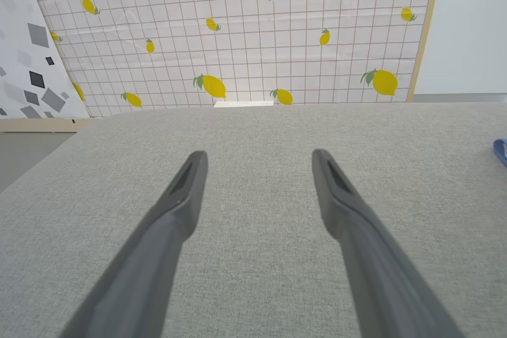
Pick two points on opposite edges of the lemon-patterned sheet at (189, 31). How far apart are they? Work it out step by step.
True size ≈ 127.0 cm
Opposite edges: (52, 38), (423, 20)
Size in pixels = √((423 - 52)² + (38 - 20)²) = 371 px
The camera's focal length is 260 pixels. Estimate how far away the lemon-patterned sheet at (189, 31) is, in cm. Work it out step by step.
Depth = focal length × true size / size in pixels = 260 × 127.0 / 371 = 89.0 cm
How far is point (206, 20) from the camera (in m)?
0.85
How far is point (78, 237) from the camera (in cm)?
24.0
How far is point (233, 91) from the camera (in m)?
0.98
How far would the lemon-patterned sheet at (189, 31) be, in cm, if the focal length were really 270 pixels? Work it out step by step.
Depth = focal length × true size / size in pixels = 270 × 127.0 / 371 = 92.4 cm
